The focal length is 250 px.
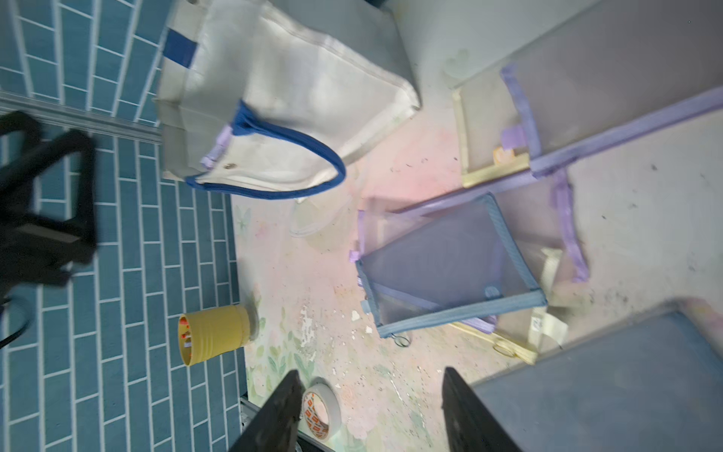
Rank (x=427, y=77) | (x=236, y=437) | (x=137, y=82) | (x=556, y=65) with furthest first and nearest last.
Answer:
(x=236, y=437), (x=137, y=82), (x=427, y=77), (x=556, y=65)

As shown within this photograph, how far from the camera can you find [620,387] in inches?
9.14

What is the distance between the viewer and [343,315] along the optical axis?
0.470 metres

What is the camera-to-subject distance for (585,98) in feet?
0.801

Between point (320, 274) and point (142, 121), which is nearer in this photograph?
point (320, 274)

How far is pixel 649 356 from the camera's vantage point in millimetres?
220

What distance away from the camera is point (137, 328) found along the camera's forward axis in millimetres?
628

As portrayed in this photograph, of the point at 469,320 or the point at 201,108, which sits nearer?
the point at 469,320

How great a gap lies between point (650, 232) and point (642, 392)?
131 mm

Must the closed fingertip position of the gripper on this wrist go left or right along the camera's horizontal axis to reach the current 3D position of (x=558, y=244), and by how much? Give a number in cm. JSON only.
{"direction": "right", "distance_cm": 19.7}

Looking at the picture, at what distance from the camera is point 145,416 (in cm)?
61.7

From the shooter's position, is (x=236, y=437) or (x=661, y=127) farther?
(x=236, y=437)

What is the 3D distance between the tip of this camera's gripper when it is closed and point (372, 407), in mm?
401

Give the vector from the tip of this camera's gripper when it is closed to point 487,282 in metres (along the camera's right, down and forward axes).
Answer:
(0.145, 0.003, 0.207)

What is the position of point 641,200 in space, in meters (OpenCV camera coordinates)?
(0.241, -0.028, 0.222)

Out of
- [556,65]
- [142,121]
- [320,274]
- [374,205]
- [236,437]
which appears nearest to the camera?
[556,65]

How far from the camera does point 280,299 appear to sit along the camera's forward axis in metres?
0.610

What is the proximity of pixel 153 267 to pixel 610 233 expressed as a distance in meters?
0.900

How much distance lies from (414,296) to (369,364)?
0.150 meters

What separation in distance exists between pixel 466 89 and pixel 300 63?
0.669ft

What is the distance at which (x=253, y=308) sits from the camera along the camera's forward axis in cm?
70.4

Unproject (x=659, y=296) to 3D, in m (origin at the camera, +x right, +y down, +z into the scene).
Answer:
(0.251, 0.049, 0.216)

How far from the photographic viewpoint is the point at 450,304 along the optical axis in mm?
332

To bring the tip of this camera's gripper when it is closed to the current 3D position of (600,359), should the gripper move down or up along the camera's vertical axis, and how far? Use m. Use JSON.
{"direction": "down", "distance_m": 0.060}

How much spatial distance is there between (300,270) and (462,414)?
0.509m

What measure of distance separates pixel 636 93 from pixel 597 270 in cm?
14.9

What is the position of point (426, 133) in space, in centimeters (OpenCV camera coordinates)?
(8.6, -13.1, 35.4)
